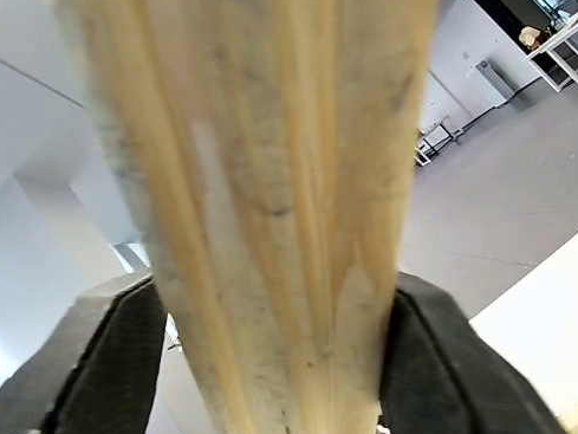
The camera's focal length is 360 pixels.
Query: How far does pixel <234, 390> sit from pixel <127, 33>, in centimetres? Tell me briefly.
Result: Measured in 3D, the distance from pixel <127, 33> to pixel <234, 390> is 6.4 centimetres.
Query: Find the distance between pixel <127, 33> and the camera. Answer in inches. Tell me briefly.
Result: The distance between the lens and pixel <127, 33> is 1.5 inches.
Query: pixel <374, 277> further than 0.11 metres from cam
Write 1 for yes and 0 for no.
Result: 0
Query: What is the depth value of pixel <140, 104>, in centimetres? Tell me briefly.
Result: Relative to the camera, pixel <140, 104> sits at a depth of 4.2 centimetres.
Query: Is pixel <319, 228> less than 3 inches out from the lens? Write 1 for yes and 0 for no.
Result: 1
